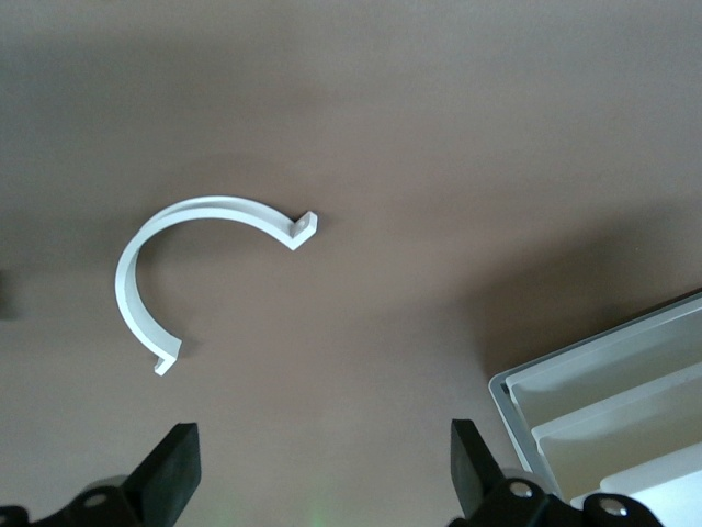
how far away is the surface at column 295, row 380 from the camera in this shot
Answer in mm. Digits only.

427

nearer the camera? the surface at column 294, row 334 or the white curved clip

white curved clip

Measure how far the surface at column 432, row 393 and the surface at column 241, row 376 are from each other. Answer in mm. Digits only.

204

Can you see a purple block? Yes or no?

No.

